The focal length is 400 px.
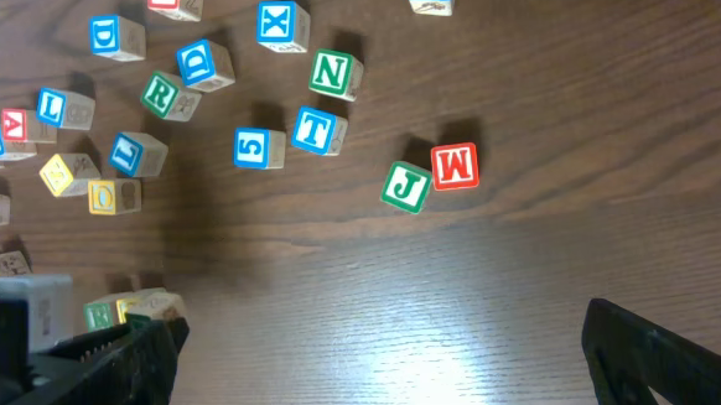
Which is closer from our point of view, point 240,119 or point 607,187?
point 607,187

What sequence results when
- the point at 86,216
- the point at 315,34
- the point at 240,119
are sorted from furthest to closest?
the point at 86,216
the point at 240,119
the point at 315,34

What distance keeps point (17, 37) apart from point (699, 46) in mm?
590

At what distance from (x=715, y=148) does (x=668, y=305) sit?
0.362ft

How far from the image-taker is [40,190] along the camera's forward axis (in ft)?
1.37

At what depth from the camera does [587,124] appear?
27.6 cm

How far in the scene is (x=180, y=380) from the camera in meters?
0.40

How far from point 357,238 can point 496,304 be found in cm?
11.9

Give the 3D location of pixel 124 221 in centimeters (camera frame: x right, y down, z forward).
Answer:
(-22.9, 1.8, 39.2)

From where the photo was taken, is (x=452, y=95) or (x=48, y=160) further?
(x=48, y=160)

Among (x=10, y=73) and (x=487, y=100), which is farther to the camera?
(x=10, y=73)

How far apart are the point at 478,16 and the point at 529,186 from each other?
0.13 meters

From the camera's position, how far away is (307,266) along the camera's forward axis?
34.5 cm

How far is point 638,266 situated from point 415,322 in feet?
0.54

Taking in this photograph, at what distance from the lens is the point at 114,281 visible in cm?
40.3

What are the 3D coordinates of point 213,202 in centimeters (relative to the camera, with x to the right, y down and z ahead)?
(-13.2, 0.0, 36.3)

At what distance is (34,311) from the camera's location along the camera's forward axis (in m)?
0.23

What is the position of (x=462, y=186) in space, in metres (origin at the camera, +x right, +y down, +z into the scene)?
(0.070, -0.011, 0.274)

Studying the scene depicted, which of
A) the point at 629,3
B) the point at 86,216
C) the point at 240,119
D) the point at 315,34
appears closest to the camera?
the point at 629,3

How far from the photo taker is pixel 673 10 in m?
0.26

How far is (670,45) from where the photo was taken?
0.847ft

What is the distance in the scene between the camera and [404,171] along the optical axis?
0.931 ft

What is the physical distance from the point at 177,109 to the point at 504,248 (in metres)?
0.29
